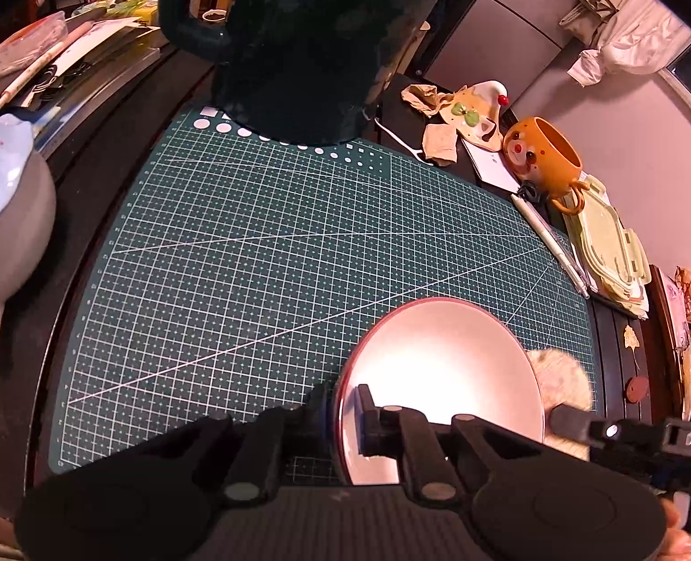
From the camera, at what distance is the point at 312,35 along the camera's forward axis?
0.175m

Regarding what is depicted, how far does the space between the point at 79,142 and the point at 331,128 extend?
0.690 ft

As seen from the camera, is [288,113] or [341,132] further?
[341,132]

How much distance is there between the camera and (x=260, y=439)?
0.076 metres

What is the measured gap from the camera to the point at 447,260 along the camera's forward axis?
255 mm

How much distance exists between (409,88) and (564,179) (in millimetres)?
216

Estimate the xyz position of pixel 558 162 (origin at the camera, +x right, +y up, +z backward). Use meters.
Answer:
(0.243, 0.143, -0.311)

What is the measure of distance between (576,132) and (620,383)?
1398 mm

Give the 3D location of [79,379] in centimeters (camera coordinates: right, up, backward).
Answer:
(-14.3, -4.9, -13.0)

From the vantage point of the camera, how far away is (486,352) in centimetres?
15.3

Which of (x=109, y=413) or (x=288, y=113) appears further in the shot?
(x=288, y=113)

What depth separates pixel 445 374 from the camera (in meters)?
0.148

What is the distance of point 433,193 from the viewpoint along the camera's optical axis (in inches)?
11.26

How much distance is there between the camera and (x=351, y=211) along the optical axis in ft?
0.792

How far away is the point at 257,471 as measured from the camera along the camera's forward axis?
6.3cm

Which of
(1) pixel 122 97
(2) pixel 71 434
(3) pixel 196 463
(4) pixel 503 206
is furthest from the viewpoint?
(4) pixel 503 206

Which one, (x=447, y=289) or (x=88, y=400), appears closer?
(x=88, y=400)

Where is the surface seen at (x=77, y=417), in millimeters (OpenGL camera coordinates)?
(-141, -68, -122)

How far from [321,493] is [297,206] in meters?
0.196

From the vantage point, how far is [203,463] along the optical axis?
66mm

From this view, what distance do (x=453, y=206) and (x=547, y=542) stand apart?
0.928 ft

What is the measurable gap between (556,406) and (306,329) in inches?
5.87

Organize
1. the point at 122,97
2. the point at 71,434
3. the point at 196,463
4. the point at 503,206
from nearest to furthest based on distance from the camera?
the point at 196,463 → the point at 71,434 → the point at 122,97 → the point at 503,206
